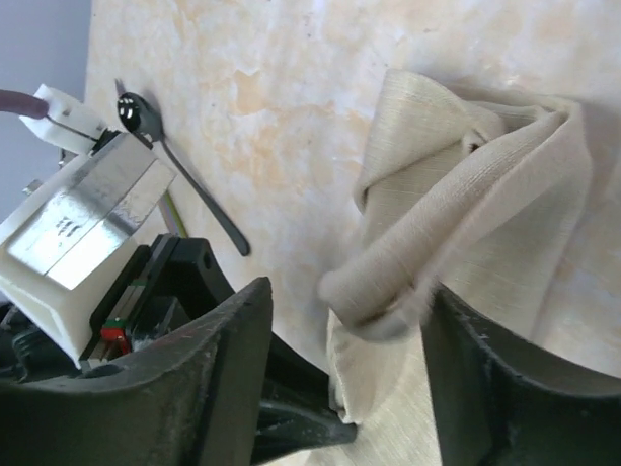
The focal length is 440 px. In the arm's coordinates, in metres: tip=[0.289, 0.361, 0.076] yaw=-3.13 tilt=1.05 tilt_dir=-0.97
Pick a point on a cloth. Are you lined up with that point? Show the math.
Cloth: pixel (475, 179)
Spot straight below the gripper: (443, 267)
Gap right in the image ~ 0.036 m
Gap up in the image ~ 0.036 m
Image right, in the arm's axes = (cos(yaw), sin(yaw)) = (cos(-3.13), sin(-3.13)) = (-1.000, -0.012)
Image up, in the arm's axes = (-sin(yaw), cos(yaw)) = (0.012, -1.000)
Move = gap right * image right + gap up * image up = 0.036 * (-1.000, -0.012) + 0.036 * (0.012, -1.000) = (-0.036, -0.036) m
Target = tip + move = (0.289, 0.361) + (-0.036, -0.036) = (0.253, 0.325) m
Length of the move = sqrt((-0.036)**2 + (-0.036)**2) = 0.051 m
Lined up (within 0.02 m)? 0.051 >= 0.02, so no
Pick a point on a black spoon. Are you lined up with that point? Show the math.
Black spoon: pixel (138, 115)
Spot straight below the gripper: (443, 267)
Gap right in the image ~ -0.287 m
Gap up in the image ~ 0.097 m
Image right, in the arm's axes = (cos(yaw), sin(yaw)) = (cos(-3.13), sin(-3.13)) = (-1.000, -0.012)
Image up, in the arm's axes = (-sin(yaw), cos(yaw)) = (0.012, -1.000)
Move = gap right * image right + gap up * image up = -0.287 * (-1.000, -0.012) + 0.097 * (0.012, -1.000) = (0.288, -0.094) m
Target = tip + move = (0.289, 0.361) + (0.288, -0.094) = (0.577, 0.267) m
Length of the move = sqrt(0.288**2 + (-0.094)**2) = 0.303 m
Lined up (within 0.02 m)? 0.303 >= 0.02, so no
